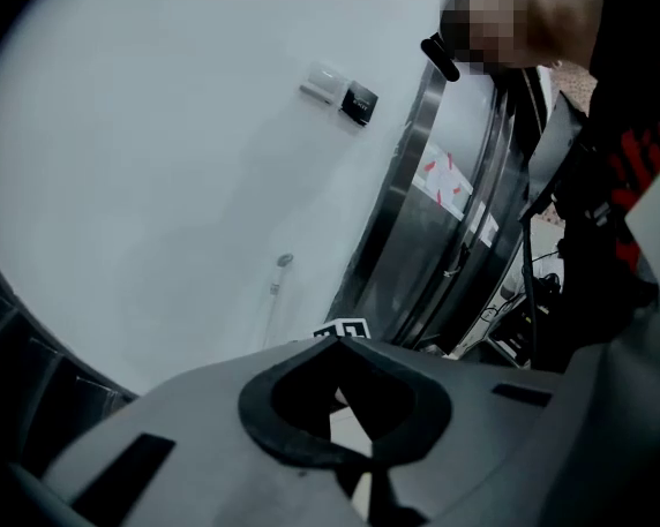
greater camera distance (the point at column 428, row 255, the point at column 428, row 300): The point at column 428, row 300
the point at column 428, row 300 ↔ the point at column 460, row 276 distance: 511 mm
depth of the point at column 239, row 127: 279 mm
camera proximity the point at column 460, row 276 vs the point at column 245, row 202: The point at column 245, row 202
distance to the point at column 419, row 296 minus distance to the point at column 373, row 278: 310 mm
